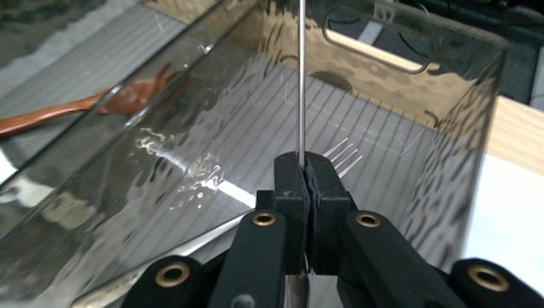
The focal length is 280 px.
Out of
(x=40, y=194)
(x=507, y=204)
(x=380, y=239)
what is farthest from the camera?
(x=507, y=204)

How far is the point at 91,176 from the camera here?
0.129 m

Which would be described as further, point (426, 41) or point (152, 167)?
point (426, 41)

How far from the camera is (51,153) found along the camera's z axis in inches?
4.88

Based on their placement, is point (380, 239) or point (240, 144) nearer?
point (380, 239)

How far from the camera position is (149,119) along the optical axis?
0.485 ft

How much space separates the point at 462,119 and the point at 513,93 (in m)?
1.348

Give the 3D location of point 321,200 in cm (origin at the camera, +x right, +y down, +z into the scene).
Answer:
(1.3, 1.3, 7.6)

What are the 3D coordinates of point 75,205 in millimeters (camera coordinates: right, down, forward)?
(-91, 24, 128)

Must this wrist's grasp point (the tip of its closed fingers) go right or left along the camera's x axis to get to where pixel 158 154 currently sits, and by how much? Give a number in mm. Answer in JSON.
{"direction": "left", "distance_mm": 76}

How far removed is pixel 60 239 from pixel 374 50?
0.234 metres

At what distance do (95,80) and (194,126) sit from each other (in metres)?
0.126

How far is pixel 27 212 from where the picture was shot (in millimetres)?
117

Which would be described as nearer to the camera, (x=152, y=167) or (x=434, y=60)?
(x=152, y=167)

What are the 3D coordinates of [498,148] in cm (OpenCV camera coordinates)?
(19.5, -0.5, 23.8)

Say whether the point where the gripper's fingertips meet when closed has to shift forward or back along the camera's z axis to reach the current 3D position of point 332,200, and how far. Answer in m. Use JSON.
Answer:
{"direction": "back", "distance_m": 0.036}

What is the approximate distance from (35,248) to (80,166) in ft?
0.125

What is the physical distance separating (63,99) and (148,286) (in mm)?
244

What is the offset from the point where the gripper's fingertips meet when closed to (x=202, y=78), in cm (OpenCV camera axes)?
(-5.1, -5.2, 5.7)

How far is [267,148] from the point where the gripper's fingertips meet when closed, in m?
0.102

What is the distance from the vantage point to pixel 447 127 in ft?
0.667

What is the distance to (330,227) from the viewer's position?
0.252ft

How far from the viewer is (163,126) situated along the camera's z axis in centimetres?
15.8

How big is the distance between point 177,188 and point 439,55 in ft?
0.672

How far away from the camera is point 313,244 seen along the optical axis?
7.9 cm

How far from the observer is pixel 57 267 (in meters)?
0.136

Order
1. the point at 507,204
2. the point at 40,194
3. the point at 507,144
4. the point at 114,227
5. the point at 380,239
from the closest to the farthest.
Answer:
the point at 380,239
the point at 40,194
the point at 114,227
the point at 507,204
the point at 507,144
